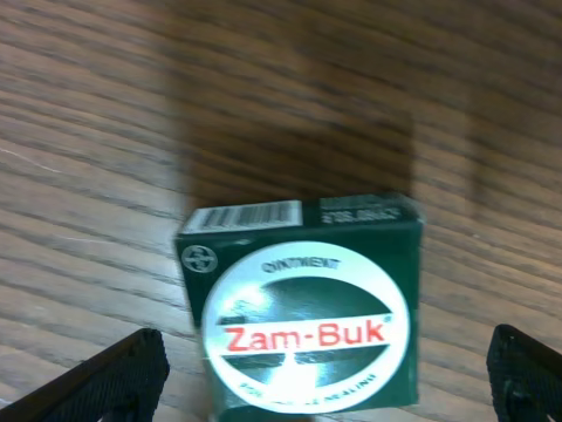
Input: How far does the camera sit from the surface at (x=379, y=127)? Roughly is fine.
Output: Depth: 11 cm.
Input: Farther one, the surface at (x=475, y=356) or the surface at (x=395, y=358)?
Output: I'd go with the surface at (x=475, y=356).
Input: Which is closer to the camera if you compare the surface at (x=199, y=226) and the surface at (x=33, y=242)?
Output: The surface at (x=199, y=226) is closer to the camera.
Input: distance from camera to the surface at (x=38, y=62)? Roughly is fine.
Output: 11 cm from the camera.
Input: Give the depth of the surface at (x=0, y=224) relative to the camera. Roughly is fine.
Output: Depth: 13 cm.
